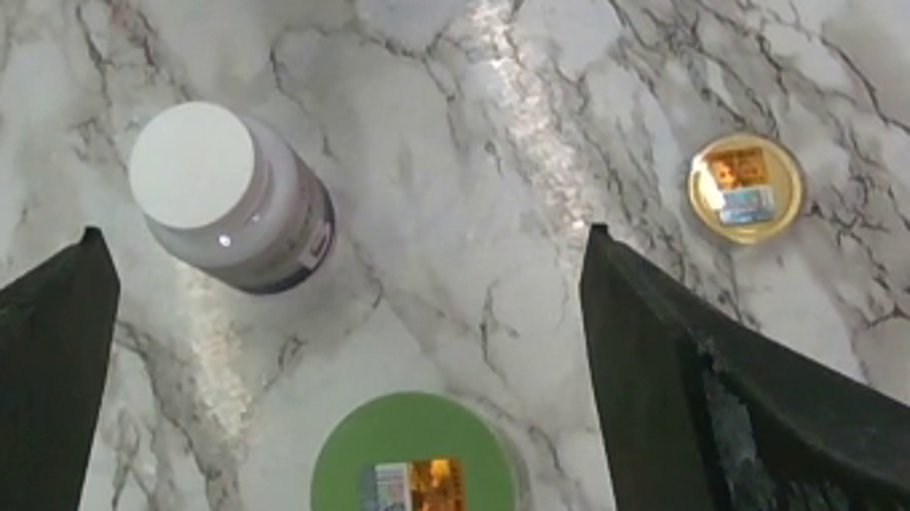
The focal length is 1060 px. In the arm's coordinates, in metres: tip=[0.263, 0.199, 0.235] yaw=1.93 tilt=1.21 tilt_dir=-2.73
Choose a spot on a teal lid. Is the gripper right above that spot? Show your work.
Teal lid: pixel (413, 496)
Going straight down, the gripper lands at: (463, 407)
Error right in the picture ≈ -0.006 m
Error up in the picture ≈ -0.029 m
Picture right, in the arm's axes = (cos(yaw), sin(yaw)) = (cos(1.93), sin(1.93)) = (-0.352, 0.936)
Picture up, in the arm's axes = (-sin(yaw), cos(yaw)) = (-0.936, -0.352)
Move = error right * picture right + error up * picture up = -0.006 * (-0.352, 0.936) + (-0.029) * (-0.936, -0.352) = (0.029, 0.005) m
Target = tip + move = (0.263, 0.199) + (0.029, 0.005) = (0.292, 0.204) m
Distance to move = sqrt(0.029^2 + 0.005^2) = 0.029 m
Lined up (within 0.02 m)? 0.029 >= 0.02, so no
